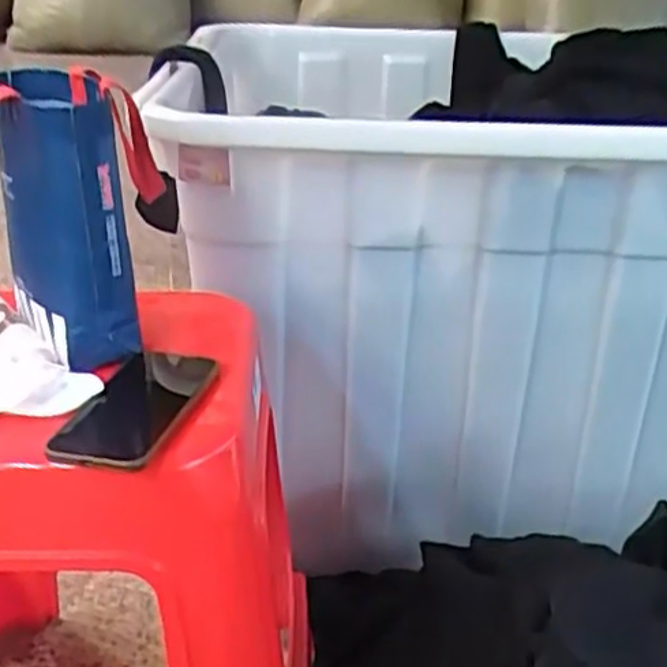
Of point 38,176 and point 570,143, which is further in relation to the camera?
point 570,143

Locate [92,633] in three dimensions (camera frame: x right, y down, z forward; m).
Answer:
(-0.304, 0.378, 1.075)

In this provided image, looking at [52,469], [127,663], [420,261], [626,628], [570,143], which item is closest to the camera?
[52,469]

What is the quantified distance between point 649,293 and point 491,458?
0.28 metres

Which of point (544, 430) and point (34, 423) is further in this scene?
point (544, 430)

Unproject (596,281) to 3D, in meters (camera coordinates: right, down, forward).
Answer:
(0.281, -0.055, 0.928)

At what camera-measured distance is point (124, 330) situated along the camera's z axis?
695 mm

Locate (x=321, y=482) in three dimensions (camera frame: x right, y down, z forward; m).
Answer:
(-0.016, 0.195, 1.129)

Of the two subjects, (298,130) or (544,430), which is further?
(544,430)

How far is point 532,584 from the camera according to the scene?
762 mm

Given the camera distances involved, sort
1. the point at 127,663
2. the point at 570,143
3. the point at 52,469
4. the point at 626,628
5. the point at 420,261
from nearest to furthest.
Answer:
the point at 52,469 < the point at 626,628 < the point at 570,143 < the point at 420,261 < the point at 127,663

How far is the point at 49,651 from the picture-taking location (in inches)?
41.28

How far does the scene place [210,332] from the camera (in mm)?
783

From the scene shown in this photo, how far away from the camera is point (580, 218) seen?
34.38 inches

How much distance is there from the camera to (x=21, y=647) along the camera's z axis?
1033 mm

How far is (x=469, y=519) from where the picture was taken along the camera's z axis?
1099 millimetres

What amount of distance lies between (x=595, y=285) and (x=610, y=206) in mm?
105

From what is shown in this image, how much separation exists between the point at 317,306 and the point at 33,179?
1.340 ft

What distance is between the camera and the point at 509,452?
1.07 meters

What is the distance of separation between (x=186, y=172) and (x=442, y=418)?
43.3 centimetres

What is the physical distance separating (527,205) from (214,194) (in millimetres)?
316

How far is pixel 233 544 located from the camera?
2.190 feet

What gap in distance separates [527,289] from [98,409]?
1.615ft
